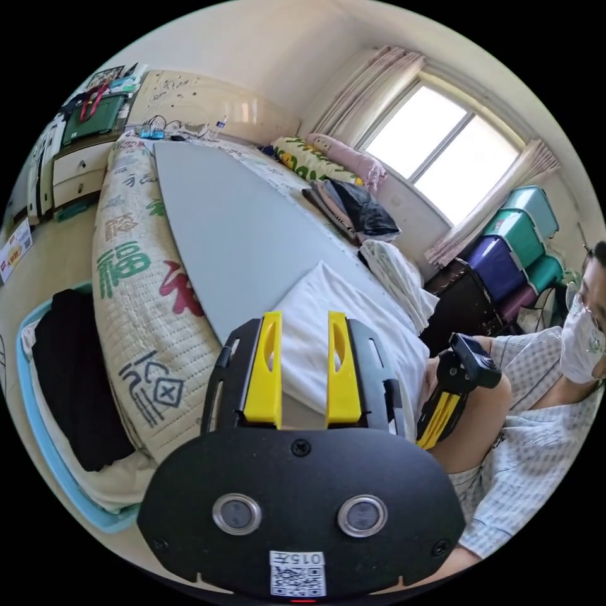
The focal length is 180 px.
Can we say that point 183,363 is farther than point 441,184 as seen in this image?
No

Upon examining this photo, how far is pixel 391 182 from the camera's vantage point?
1518mm

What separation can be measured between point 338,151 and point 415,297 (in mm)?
1586

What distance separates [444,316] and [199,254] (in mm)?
1465

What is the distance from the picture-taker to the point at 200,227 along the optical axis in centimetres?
29.2

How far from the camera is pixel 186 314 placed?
0.197 meters

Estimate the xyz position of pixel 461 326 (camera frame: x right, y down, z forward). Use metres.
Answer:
(1.092, 0.121, 0.937)

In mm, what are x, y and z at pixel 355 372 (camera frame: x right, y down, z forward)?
(23, 30, 77)

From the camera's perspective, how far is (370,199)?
2.658 feet

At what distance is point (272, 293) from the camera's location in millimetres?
286

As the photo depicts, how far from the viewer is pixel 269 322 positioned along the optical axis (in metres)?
0.106

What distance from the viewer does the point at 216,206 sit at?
36.7cm

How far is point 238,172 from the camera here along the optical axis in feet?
2.038

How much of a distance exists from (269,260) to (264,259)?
12 mm

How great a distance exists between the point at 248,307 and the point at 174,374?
5.23 inches

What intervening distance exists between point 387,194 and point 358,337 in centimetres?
215.5

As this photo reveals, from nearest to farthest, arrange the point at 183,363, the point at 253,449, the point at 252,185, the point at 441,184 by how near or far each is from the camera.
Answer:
the point at 253,449, the point at 183,363, the point at 252,185, the point at 441,184

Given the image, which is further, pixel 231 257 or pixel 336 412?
pixel 231 257

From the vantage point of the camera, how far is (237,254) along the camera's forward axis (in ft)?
0.984

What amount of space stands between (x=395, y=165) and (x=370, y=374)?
253.1 cm

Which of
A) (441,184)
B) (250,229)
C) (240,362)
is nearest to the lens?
(240,362)

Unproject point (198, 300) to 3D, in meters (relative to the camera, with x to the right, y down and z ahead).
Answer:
(-0.148, -0.012, 0.219)
